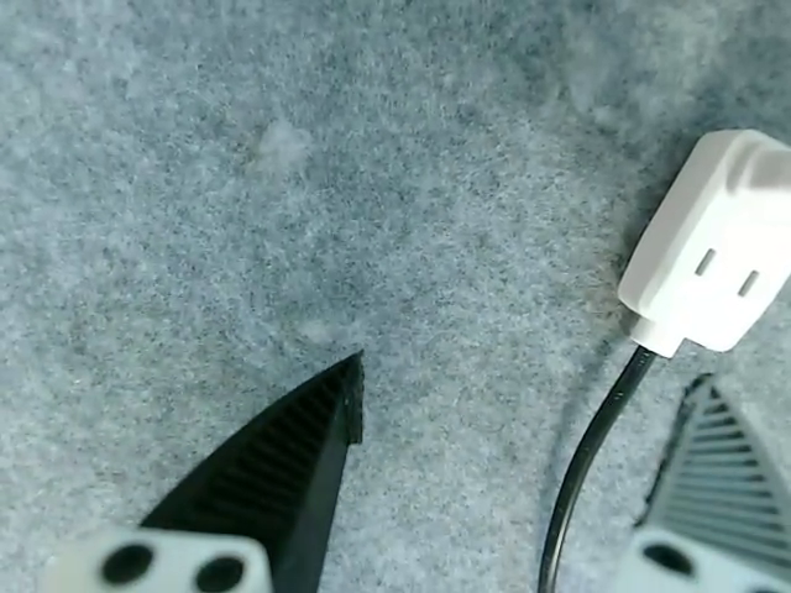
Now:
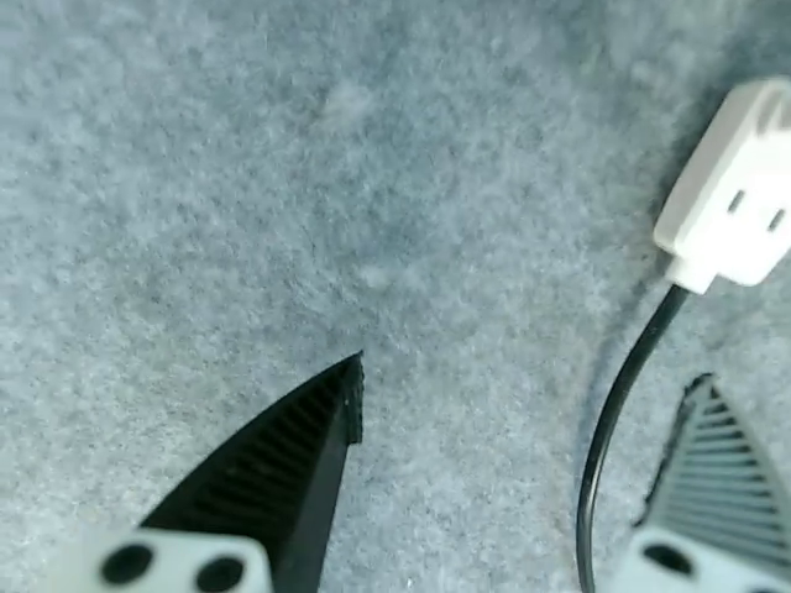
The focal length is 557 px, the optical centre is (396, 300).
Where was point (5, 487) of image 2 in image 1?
out of view
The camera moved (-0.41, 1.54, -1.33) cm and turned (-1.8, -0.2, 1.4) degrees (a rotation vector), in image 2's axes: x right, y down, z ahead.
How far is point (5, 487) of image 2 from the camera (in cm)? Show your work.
Match in image 1: out of view, so can't triangulate
Estimated depth ~ 22.8 cm
